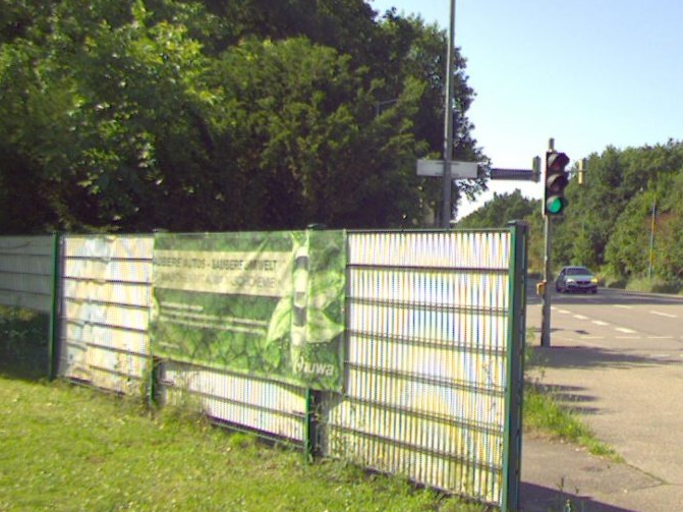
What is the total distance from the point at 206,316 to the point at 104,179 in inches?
316

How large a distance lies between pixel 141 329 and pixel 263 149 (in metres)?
6.52

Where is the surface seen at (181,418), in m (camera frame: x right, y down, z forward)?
(-1.22, 1.23, 8.24)

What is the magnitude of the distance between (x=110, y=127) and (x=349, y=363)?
12.4 m

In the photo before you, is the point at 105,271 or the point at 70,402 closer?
the point at 70,402

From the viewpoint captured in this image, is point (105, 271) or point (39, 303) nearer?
point (105, 271)

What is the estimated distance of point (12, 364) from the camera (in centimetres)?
1181

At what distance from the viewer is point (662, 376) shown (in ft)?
41.0

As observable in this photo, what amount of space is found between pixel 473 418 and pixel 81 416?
3263 millimetres

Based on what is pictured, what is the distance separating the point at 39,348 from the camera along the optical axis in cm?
1142

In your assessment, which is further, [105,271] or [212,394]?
[105,271]

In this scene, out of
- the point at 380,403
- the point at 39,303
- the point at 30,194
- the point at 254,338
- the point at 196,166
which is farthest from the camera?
the point at 30,194

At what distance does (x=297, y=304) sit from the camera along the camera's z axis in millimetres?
6961

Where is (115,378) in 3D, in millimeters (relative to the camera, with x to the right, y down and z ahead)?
(-2003, 1072, 9627)

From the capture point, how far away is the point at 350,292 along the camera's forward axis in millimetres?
6509

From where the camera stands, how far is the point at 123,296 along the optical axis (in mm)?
9608

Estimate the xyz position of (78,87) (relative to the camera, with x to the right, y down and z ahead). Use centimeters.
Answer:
(-406, -256, 1679)

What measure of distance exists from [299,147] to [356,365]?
9.68 meters

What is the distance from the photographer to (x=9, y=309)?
12308 mm

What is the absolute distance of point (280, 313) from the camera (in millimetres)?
7179

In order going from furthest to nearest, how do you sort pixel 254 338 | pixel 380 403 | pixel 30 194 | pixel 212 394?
1. pixel 30 194
2. pixel 212 394
3. pixel 254 338
4. pixel 380 403

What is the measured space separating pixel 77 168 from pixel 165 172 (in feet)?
11.2

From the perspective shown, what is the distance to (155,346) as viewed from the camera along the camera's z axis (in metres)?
8.77
